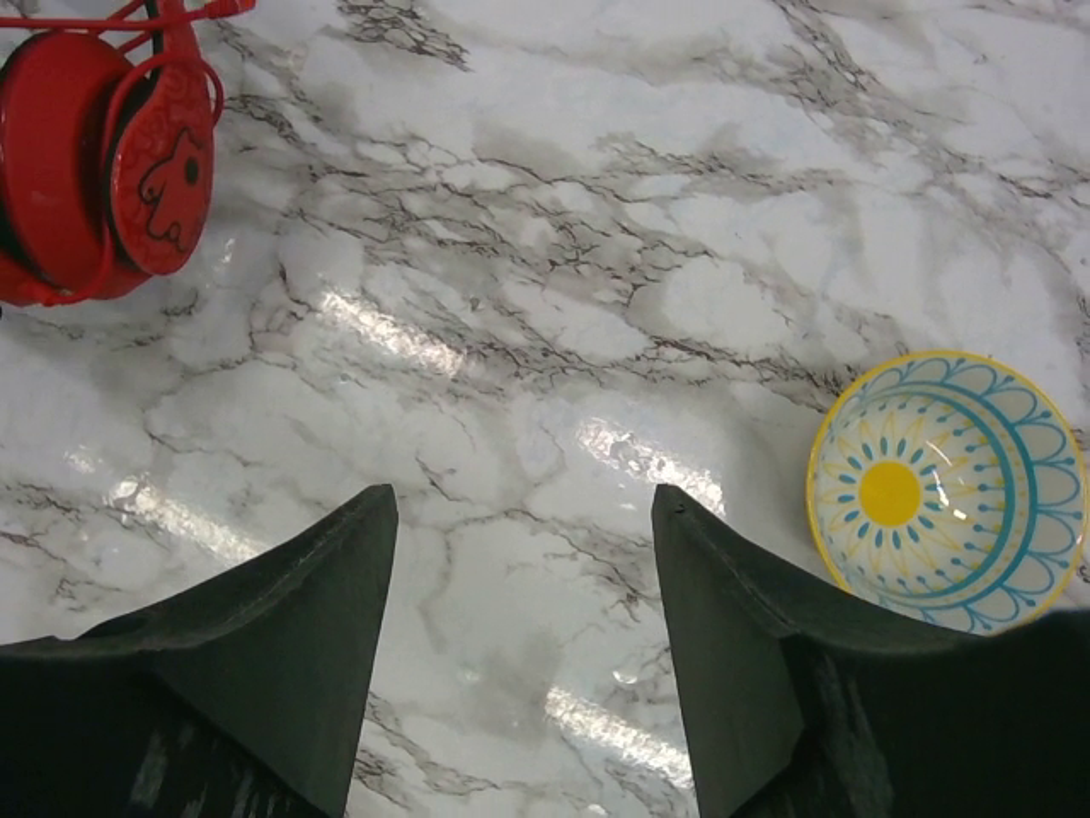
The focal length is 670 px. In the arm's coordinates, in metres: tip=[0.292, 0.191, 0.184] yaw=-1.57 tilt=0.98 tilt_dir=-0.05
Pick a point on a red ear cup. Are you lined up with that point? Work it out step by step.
Red ear cup: at (164, 154)
Going straight down, the gripper lands at: (511, 493)
Gap right in the image: about -0.119 m
Gap up in the image: about 0.117 m
Image right, in the arm's axes = (cos(yaw), sin(yaw)) = (cos(-1.57), sin(-1.57)) = (0.001, -1.000)
Image up, in the arm's axes = (-sin(yaw), cos(yaw)) = (1.000, 0.001)
Move = gap right * image right + gap up * image up = -0.119 * (0.001, -1.000) + 0.117 * (1.000, 0.001) = (0.117, 0.119) m
New position = tip + move = (0.292, 0.191) + (0.117, 0.119) = (0.409, 0.310) m
Distance to move = sqrt(0.117^2 + 0.119^2) = 0.167 m
Lined up (within 0.02 m)? 0.167 >= 0.02, so no
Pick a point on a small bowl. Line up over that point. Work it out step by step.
Small bowl: at (947, 478)
Going straight down, the gripper lands at: (511, 493)
Gap right in the image: about 0.211 m
Gap up in the image: about 0.004 m
Image right, in the arm's axes = (cos(yaw), sin(yaw)) = (cos(-1.57), sin(-1.57)) = (0.001, -1.000)
Image up, in the arm's axes = (-sin(yaw), cos(yaw)) = (1.000, 0.001)
Move = gap right * image right + gap up * image up = 0.211 * (0.001, -1.000) + 0.004 * (1.000, 0.001) = (0.004, -0.211) m
New position = tip + move = (0.292, 0.191) + (0.004, -0.211) = (0.296, -0.020) m
Distance to move = sqrt(0.004^2 + (-0.211)^2) = 0.211 m
Lined up to begin with (within 0.02 m)? 0.211 >= 0.02, so no
